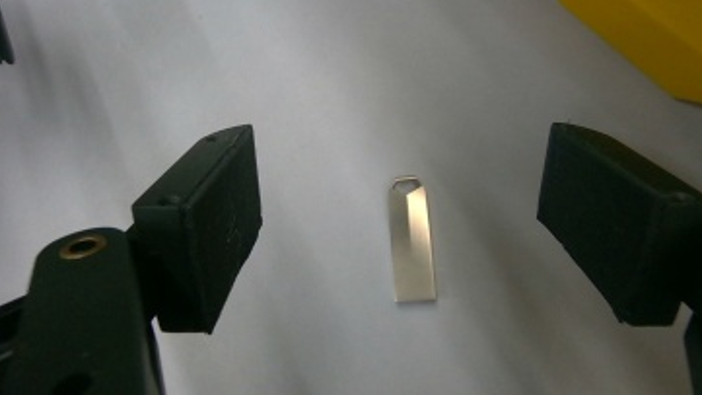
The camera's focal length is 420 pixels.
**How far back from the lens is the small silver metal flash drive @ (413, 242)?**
about 130 millimeters

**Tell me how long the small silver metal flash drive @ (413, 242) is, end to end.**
about 38 millimeters

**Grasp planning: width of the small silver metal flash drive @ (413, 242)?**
about 12 millimeters

